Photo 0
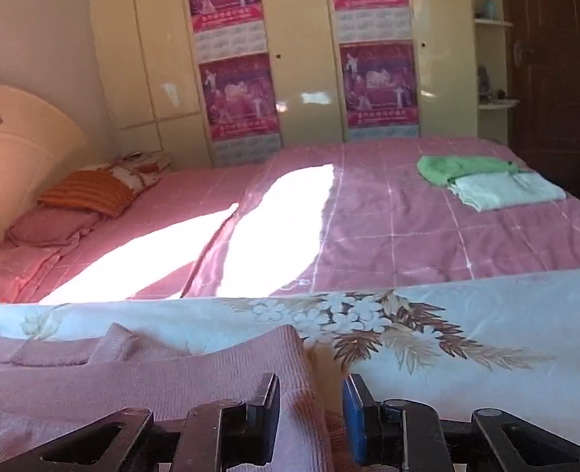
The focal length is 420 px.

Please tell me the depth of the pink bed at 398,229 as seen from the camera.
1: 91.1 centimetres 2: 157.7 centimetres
1

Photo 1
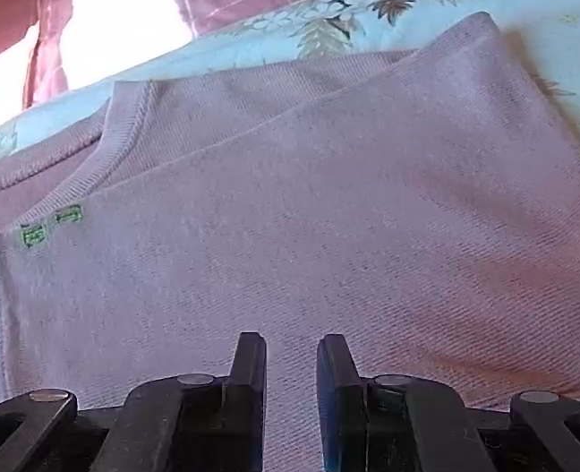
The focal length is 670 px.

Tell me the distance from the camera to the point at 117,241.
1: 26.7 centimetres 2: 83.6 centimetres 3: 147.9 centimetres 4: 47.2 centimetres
1

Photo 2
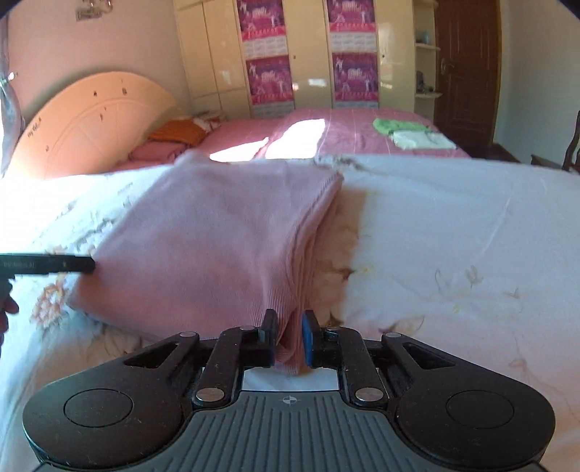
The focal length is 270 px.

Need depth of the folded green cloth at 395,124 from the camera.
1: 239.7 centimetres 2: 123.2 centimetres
2

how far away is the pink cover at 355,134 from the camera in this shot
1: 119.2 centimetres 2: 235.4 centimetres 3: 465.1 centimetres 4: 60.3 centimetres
1

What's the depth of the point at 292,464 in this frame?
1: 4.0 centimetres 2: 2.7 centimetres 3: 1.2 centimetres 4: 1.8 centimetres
1

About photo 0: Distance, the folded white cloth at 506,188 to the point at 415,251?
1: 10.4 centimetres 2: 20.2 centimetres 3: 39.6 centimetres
3

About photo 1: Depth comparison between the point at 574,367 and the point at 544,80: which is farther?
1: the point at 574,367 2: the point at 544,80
2

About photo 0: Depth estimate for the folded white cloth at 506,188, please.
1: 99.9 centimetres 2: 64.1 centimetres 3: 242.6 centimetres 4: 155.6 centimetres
1

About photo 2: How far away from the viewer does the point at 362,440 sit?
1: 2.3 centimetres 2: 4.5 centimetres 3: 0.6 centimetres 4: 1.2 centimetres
2

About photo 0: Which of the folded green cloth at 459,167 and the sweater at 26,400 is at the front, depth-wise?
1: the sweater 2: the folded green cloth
1

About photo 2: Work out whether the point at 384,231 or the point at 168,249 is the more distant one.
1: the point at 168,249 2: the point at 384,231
2

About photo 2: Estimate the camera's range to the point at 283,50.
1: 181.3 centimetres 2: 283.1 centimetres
1

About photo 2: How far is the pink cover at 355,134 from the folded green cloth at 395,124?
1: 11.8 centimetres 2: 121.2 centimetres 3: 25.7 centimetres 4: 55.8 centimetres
3

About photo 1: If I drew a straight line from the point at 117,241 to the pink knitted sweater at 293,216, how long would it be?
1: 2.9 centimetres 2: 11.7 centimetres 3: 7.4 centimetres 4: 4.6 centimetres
3

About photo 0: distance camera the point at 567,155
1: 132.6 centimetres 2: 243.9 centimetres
2

